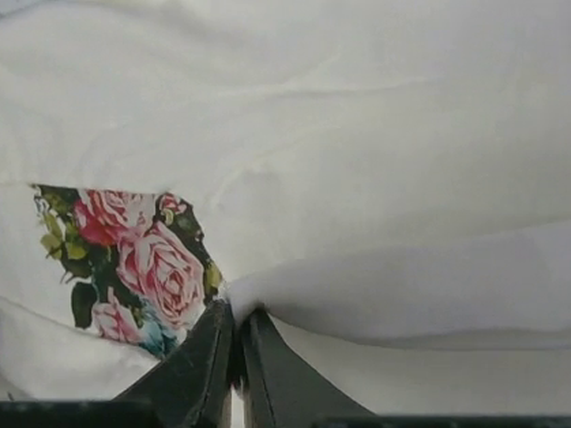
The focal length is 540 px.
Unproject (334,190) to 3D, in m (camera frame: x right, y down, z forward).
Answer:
(0.018, -0.009, 0.207)

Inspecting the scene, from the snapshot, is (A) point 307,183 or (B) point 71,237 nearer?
(A) point 307,183

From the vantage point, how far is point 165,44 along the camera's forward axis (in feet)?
0.806

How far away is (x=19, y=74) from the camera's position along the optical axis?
333mm

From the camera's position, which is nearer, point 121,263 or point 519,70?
point 519,70

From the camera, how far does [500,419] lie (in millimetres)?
34

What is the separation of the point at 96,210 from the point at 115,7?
11.5cm

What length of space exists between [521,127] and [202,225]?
0.463 feet

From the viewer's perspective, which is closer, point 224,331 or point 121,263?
point 224,331

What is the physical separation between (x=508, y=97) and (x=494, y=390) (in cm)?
9.3

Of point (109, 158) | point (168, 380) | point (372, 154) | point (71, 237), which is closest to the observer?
point (168, 380)

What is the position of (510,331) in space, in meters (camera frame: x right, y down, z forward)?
(0.068, 0.036, 0.165)

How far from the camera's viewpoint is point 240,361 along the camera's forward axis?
0.313 feet

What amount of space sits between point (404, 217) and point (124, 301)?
19.3cm

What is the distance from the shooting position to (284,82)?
0.690 ft

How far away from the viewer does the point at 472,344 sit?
17.4 cm

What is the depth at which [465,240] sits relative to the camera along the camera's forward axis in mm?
175

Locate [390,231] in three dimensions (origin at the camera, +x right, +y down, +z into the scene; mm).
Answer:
(37, 6, 196)

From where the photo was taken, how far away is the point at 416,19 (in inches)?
6.86

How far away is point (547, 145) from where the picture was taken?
0.523 feet

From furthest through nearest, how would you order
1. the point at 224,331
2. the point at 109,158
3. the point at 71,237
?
the point at 71,237 → the point at 109,158 → the point at 224,331

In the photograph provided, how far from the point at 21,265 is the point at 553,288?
1.225ft

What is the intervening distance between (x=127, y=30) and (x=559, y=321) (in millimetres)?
221
